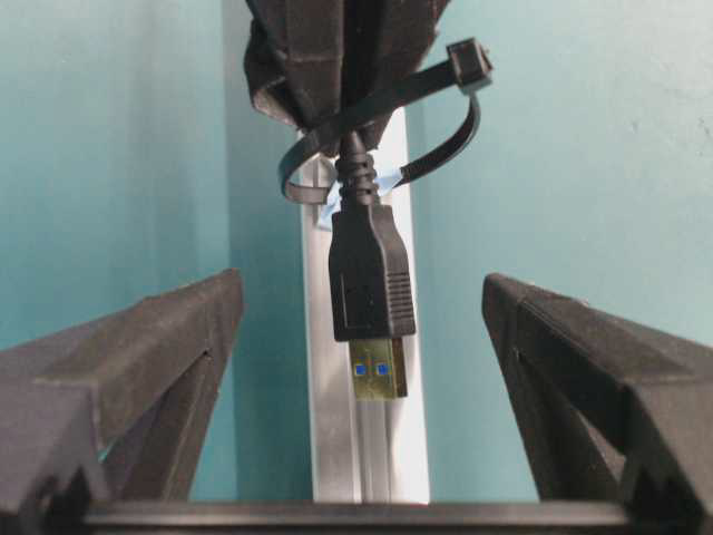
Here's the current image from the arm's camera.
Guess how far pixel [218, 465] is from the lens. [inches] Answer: roughly 8 in
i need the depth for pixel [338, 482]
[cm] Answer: roughly 18 cm
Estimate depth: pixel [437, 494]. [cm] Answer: roughly 21 cm
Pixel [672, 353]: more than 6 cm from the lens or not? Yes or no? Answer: yes
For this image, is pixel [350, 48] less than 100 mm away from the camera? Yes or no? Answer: no
